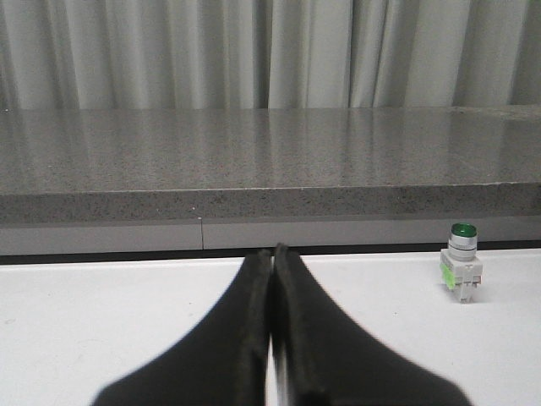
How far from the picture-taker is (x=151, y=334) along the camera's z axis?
405 mm

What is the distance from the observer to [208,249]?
1.828ft

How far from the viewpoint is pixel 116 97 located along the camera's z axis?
1.13m

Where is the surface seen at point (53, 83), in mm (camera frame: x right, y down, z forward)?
(-576, -267, 1107)

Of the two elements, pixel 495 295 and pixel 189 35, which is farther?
pixel 189 35

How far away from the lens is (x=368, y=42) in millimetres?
1055

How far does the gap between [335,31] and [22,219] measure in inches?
32.31

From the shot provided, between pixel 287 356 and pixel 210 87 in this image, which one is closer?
pixel 287 356

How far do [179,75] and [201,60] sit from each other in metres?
0.08

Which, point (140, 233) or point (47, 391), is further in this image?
point (140, 233)

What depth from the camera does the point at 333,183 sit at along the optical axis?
0.53 meters

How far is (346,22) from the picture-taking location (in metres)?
1.03

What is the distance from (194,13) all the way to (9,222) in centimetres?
69.2

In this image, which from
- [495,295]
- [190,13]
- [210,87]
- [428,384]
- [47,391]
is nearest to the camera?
[428,384]

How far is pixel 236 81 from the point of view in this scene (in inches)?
43.81

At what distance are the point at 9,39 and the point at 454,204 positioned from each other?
1077 mm

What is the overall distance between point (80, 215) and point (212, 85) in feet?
2.20

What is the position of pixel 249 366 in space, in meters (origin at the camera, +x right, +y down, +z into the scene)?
(-0.003, 0.029, 0.067)

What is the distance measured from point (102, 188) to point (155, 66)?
65.1 centimetres

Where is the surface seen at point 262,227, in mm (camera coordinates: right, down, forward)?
(-12, 57, 544)

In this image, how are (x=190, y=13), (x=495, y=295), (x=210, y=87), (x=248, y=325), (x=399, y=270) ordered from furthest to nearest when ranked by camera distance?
(x=210, y=87) > (x=190, y=13) > (x=399, y=270) > (x=495, y=295) > (x=248, y=325)

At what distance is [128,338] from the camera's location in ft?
1.31

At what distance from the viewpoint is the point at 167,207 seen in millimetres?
515
